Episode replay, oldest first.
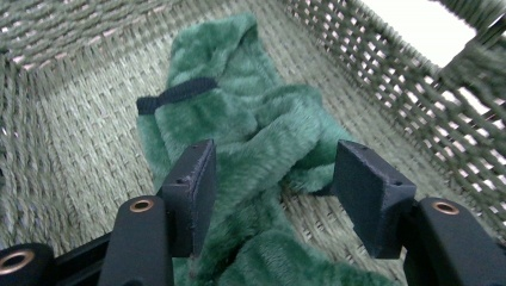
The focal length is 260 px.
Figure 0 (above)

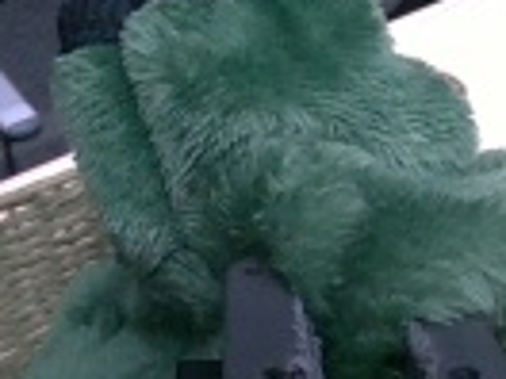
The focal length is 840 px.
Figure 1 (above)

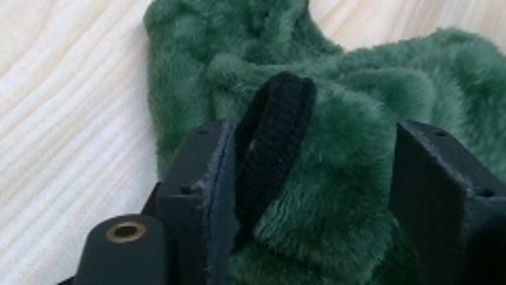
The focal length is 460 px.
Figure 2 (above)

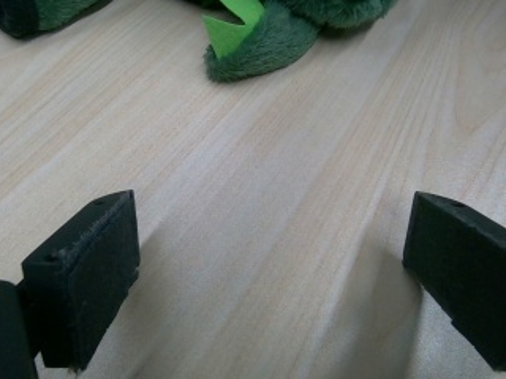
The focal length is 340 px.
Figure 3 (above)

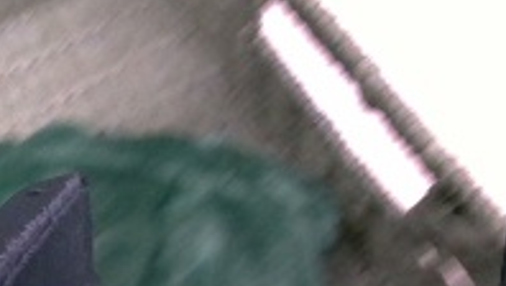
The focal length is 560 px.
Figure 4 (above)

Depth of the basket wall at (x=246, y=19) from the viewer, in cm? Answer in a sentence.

The camera is 20.2 centimetres from the basket wall at (x=246, y=19).

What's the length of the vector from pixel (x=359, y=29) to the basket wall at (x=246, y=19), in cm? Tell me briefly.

Just about 10.7 centimetres.

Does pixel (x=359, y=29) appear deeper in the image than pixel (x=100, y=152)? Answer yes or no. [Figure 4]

Yes.

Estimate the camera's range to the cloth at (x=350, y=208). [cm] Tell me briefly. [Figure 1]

Estimated at 9.9 centimetres.

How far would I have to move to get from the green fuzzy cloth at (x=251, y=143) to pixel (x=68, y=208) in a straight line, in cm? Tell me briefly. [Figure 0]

Estimated: 16.0 centimetres.

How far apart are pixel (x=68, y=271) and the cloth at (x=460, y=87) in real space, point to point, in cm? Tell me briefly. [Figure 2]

About 13.8 centimetres.

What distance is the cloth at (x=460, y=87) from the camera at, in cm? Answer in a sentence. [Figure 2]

I'd say 13.1 centimetres.

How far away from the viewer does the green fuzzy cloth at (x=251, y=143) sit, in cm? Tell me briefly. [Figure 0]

Looks like 15.0 centimetres.

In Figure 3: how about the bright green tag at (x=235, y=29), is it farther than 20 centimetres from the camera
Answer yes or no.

No.

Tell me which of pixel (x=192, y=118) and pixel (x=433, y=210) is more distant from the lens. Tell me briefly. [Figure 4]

Farther: pixel (x=192, y=118)

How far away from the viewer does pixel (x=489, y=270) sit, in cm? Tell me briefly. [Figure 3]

Looks like 6.3 centimetres.

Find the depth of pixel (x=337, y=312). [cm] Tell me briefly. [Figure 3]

Close to 9.7 centimetres.

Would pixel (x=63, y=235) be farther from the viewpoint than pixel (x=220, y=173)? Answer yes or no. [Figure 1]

Yes.

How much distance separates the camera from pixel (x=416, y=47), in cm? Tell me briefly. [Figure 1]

Somewhere near 66.9 centimetres.

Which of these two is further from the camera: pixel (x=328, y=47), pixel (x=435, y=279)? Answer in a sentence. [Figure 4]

Pixel (x=435, y=279) is deeper.

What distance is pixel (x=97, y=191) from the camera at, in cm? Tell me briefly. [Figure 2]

Depth: 17.0 centimetres.

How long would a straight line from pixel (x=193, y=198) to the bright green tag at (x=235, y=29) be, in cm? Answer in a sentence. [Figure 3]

I'd say 6.2 centimetres.

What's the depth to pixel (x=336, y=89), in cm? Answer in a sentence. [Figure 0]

Its depth is about 22.1 centimetres.

